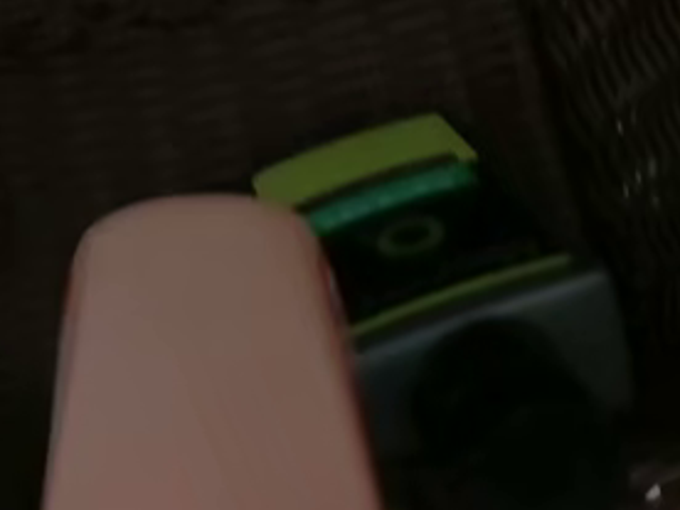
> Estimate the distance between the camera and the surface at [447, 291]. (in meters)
0.364 m.
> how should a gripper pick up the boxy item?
line the grip up with its tilted sides and squeeze gently so it doesn't get crushed.
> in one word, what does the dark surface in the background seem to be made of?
fabric
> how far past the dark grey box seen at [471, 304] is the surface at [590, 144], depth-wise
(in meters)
0.080 m.
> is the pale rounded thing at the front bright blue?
no, it's a dull pinkish colour.
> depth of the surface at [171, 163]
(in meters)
0.441 m.
